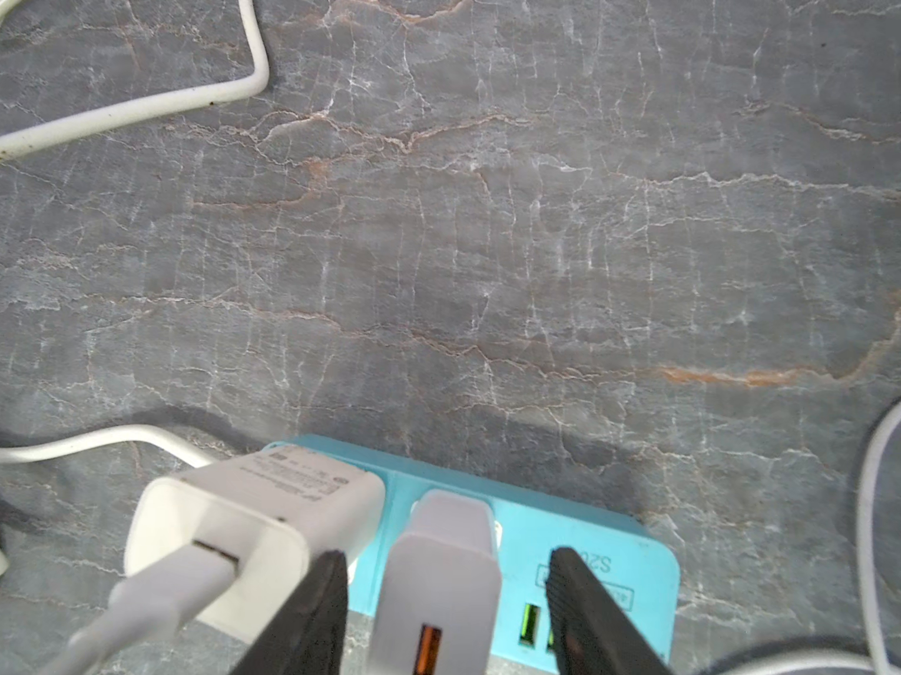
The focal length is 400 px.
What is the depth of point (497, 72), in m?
0.199
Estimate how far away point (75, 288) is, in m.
0.209
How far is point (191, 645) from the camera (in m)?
0.181
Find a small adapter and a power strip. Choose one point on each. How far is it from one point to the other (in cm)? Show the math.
Small adapter: pixel (439, 599), depth ~ 9.3 cm
Power strip: pixel (541, 523), depth ~ 14.3 cm
Offset across the image ~ 3.7 cm
Depth offset = 14.3 - 9.3 = 5.0 cm
Total distance = sqrt(offset across the image**2 + depth offset**2) = sqrt(3.7**2 + 5.0**2) = 6.2 cm
